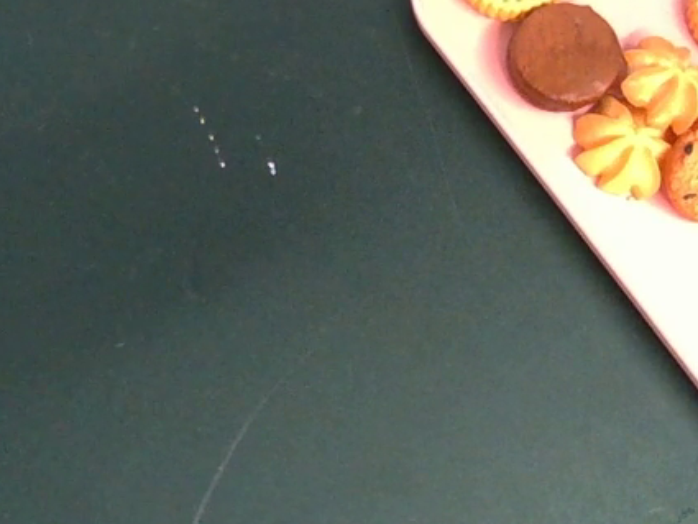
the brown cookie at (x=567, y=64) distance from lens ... 0.282m
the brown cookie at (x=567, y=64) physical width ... 0.045m
